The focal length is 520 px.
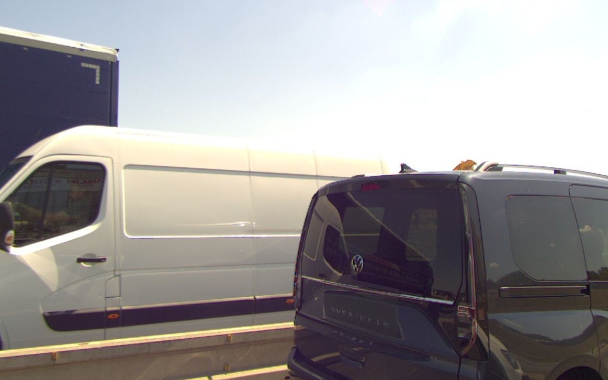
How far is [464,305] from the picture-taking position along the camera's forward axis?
2492 mm

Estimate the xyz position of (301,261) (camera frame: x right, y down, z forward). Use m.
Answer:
(-0.01, 0.27, 1.96)

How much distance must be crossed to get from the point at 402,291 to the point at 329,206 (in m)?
0.50

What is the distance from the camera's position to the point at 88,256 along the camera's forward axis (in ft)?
15.3

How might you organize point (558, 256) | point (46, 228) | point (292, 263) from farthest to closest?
point (46, 228)
point (558, 256)
point (292, 263)

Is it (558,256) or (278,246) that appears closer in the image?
(278,246)

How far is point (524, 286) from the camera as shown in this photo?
2675 millimetres

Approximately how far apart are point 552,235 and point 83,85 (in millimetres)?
6741

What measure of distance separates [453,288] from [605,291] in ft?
5.17

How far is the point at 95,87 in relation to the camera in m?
7.61

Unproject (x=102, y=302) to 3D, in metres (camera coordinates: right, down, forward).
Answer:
(-1.90, 1.02, 4.68)

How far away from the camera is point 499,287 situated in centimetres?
260

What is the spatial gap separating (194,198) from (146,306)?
1.16m

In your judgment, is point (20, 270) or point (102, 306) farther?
point (102, 306)

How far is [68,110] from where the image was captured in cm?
738

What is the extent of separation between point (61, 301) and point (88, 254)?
1.78 feet

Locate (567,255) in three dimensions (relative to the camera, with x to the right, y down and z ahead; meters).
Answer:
(1.46, 0.35, 2.97)

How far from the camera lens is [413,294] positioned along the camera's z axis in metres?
2.22

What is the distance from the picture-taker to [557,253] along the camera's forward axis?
293 cm

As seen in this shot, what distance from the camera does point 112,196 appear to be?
16.3 ft

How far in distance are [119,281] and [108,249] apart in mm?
308

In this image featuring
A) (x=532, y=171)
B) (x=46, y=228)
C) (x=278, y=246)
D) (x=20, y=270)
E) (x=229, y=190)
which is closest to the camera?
(x=278, y=246)

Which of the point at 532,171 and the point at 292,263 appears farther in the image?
the point at 532,171
